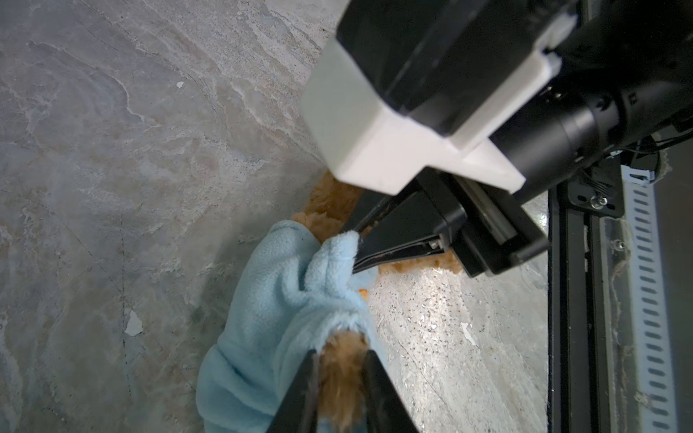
how much do we shift the wrist sideways to center the fingers on the light-blue garment @ (x=297, y=298)
Left: 0.9 inches.

Measured only along the gripper's pointing direction, how far away from the fingertips is the light-blue garment @ (x=297, y=298)?
Approximately 1.4 inches.

